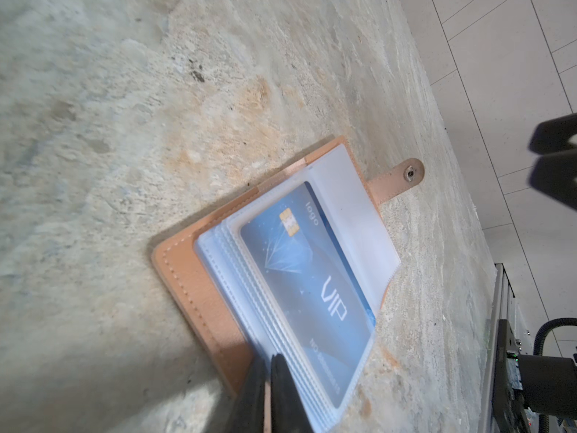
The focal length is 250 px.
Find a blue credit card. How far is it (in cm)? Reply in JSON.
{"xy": [290, 239], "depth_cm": 11.0}
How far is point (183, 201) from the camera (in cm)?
9.8
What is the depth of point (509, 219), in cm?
53.3
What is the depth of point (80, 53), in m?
0.087
